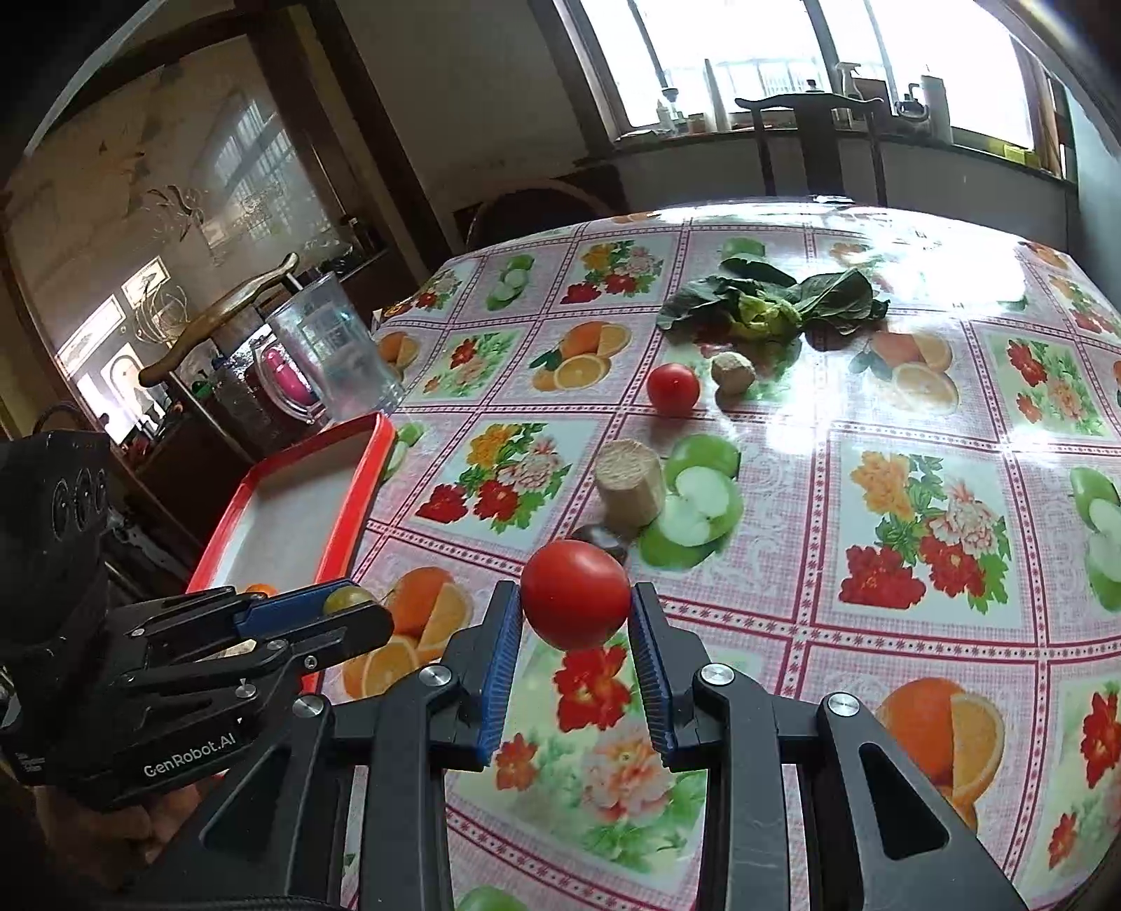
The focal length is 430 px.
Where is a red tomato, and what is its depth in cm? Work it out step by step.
Location: (576, 594)
Edges: (573, 537), (578, 651)
Span in the image = √((578 − 573)² + (651 − 537)²) = 114 px
Real span ≈ 3.2 cm
Depth = focal length × real span ÷ span in the image = 430 × 3.2 ÷ 114 = 12.1 cm
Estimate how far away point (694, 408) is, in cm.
25.4
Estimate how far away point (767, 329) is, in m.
0.26
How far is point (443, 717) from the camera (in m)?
0.07
